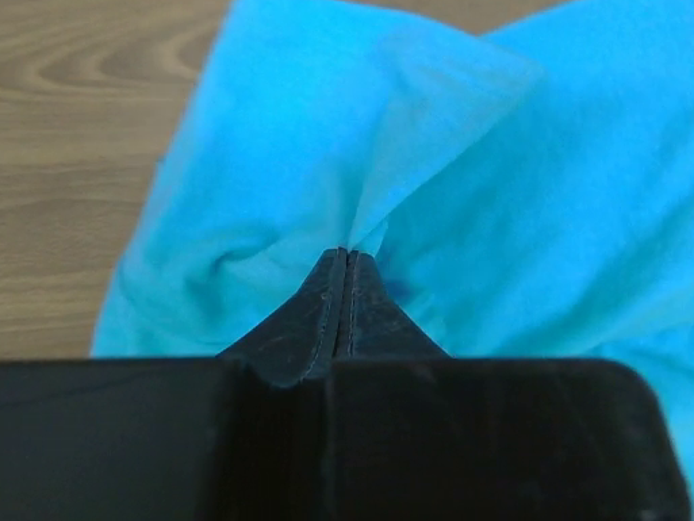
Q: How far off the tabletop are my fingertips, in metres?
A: 0.080 meters
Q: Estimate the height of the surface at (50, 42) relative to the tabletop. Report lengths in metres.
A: 0.000 meters
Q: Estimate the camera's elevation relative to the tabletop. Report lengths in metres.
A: 0.226 meters
